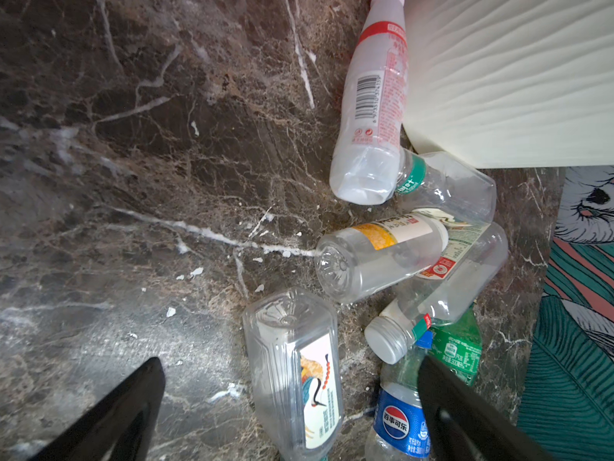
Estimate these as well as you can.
| the crane-labelled bottle located at (x=294, y=371) to point (x=370, y=438) dist | 199mm |
| the crane-labelled bottle located at (x=294, y=371) depth estimate | 168mm |
| point (x=370, y=438) z-depth | 297mm |
| point (x=328, y=263) depth estimate | 228mm |
| camera-to-point (x=223, y=150) distance | 188mm |
| range to point (x=584, y=375) | 609mm |
